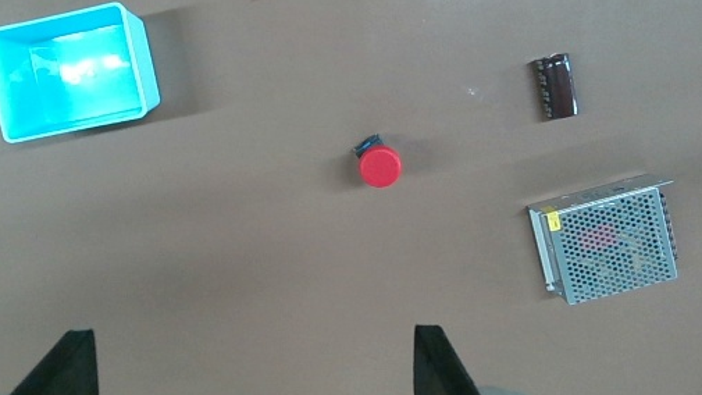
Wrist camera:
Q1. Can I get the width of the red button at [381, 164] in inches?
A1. 1.5 inches

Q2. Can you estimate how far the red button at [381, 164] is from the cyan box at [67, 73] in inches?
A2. 13.6 inches

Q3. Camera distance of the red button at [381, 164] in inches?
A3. 19.4 inches

